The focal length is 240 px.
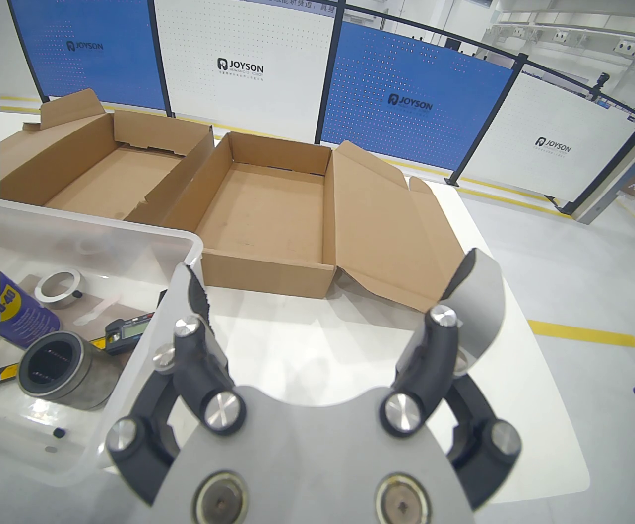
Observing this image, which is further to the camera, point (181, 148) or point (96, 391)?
point (181, 148)

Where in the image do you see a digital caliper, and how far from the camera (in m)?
[124,332], 0.235 m

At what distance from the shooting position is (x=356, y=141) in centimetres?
232.3

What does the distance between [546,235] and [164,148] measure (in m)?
2.86

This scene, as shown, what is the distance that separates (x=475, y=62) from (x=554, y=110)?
0.85 meters

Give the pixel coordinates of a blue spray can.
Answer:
(20, 310)

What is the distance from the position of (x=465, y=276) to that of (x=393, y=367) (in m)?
0.23

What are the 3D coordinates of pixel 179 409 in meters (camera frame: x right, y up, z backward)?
(-0.127, -0.146, -0.211)

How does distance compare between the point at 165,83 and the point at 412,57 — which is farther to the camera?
the point at 165,83

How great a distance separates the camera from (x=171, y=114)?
2281 mm

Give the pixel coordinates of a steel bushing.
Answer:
(58, 369)

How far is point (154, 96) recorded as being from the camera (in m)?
2.17

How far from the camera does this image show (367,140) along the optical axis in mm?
2297

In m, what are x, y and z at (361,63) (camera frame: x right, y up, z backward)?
(0.370, 1.530, -1.863)

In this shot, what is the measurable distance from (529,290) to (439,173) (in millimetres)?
1448

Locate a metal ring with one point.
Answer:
(60, 288)

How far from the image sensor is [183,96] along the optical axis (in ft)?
7.12

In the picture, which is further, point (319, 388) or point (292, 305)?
point (292, 305)

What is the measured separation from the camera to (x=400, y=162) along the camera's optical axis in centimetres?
242.0

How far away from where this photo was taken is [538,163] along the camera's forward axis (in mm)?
2210

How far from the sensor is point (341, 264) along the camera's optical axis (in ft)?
0.92
